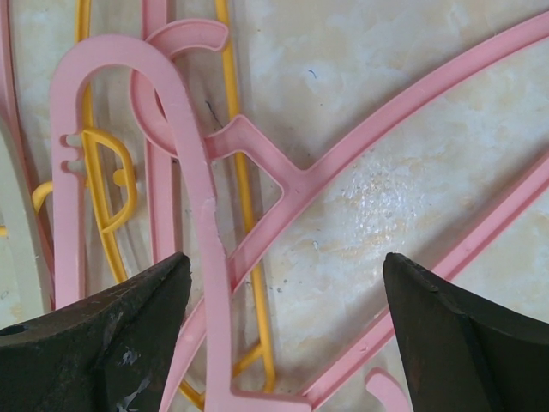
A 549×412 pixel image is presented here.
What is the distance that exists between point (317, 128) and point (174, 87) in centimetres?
8.8

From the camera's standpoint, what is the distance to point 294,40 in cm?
22.7

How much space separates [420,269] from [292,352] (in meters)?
0.165

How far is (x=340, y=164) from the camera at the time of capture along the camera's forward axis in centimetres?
22.4

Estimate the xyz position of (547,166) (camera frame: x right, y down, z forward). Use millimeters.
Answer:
(172, -25, 220)

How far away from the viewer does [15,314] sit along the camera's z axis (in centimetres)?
26.2

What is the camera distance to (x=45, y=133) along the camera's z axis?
243 millimetres

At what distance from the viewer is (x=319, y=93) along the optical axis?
9.08 inches

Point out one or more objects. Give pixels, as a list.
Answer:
- thin yellow hanger (246,223)

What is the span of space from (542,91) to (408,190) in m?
0.105

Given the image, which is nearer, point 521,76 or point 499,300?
point 521,76

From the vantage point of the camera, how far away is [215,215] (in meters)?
0.214

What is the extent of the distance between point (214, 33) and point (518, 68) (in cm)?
18.9

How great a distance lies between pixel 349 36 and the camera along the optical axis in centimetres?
22.5

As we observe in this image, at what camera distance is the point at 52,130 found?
215 millimetres

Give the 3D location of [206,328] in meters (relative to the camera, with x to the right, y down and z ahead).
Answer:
(-0.041, 0.074, 0.225)

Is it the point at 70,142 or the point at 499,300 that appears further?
the point at 499,300
